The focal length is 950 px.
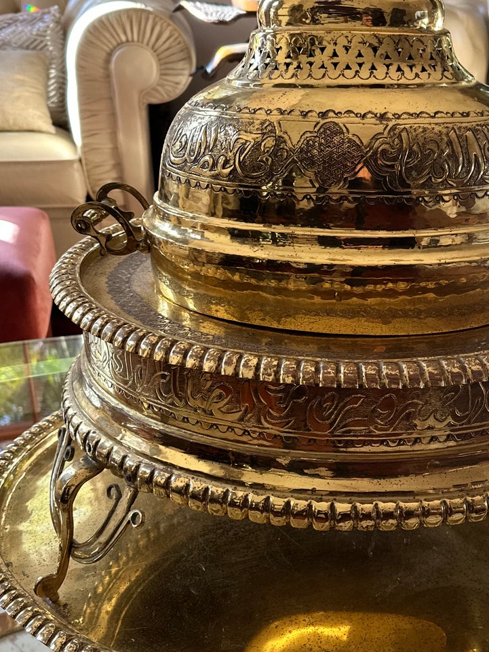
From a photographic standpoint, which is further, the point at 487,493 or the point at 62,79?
the point at 62,79

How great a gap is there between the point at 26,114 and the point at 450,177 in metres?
1.92

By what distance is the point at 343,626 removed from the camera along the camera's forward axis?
523 millimetres

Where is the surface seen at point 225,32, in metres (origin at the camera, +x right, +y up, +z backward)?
(-0.05, 0.87, -2.85)

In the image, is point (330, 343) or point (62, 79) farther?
point (62, 79)

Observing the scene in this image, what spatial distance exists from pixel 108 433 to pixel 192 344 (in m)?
0.09

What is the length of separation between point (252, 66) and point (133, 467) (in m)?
0.24

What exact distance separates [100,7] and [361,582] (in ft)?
6.11

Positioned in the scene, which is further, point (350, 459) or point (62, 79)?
point (62, 79)

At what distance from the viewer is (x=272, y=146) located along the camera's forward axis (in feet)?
1.67

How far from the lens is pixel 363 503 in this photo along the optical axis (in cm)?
46

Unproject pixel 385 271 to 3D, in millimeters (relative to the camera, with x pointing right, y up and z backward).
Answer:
(73, 28, -486)

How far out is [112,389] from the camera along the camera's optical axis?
0.55m

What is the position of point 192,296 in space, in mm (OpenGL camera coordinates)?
(-29, 16, -546)

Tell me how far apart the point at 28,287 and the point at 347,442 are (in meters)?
1.13

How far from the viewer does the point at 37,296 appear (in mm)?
1546

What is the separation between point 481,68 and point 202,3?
90cm

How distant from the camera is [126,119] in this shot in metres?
2.14

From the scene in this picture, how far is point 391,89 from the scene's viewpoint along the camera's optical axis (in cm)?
52

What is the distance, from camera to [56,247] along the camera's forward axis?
2140 millimetres

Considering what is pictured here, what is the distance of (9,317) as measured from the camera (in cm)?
152
